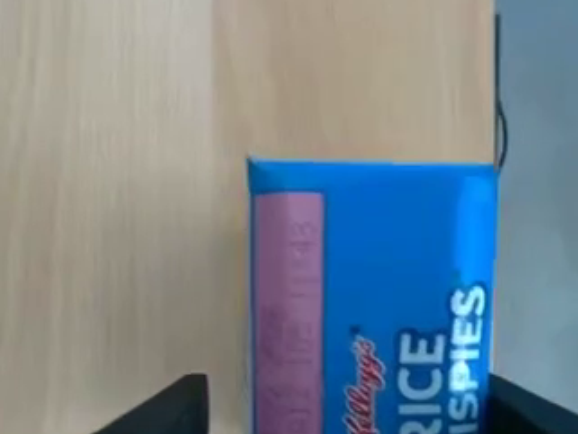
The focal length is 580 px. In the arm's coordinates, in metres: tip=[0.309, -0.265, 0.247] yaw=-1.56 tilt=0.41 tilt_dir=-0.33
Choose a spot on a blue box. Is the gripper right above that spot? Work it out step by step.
Blue box: pixel (371, 377)
Where the gripper would land: (343, 396)
Gap right in the picture ≈ -0.002 m
Gap up in the picture ≈ 0.006 m
Picture right, in the arm's axes = (cos(yaw), sin(yaw)) = (cos(-1.56), sin(-1.56)) = (0.011, -1.000)
Picture up, in the arm's axes = (-sin(yaw), cos(yaw)) = (1.000, 0.011)
Move = gap right × picture right + gap up × picture up = -0.002 × (0.011, -1.000) + 0.006 × (1.000, 0.011) = (0.006, 0.002) m
Target = tip + move = (0.309, -0.265) + (0.006, 0.002) = (0.315, -0.263) m
Length of the move = √(0.006² + 0.002²) = 0.006 m
Lined up (within 0.02 m)? 0.006 < 0.02, so yes
